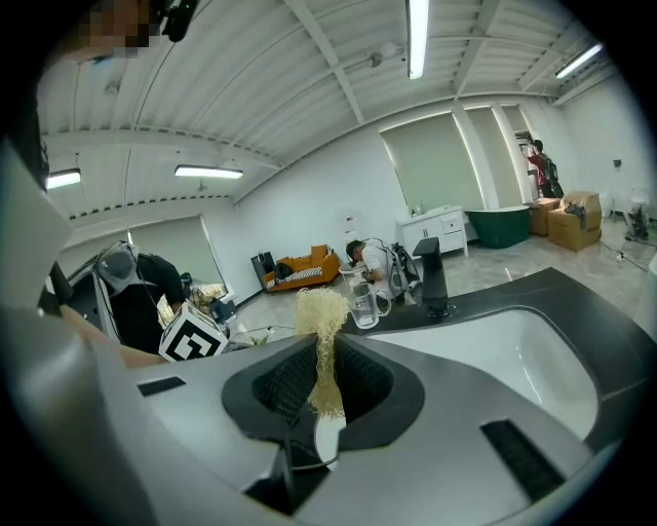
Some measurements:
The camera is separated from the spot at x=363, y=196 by 2.77 meters.
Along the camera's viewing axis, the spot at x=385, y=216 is 2.74 meters out.
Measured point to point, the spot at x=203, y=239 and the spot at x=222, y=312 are 1.92 meters apart.
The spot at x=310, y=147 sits 2.71 meters from the camera.
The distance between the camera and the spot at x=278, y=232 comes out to 3.65 meters.
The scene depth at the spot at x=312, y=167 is 2.94 meters.
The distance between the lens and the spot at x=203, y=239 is 3.25 meters.
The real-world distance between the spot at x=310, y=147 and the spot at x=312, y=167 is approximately 0.42 meters.
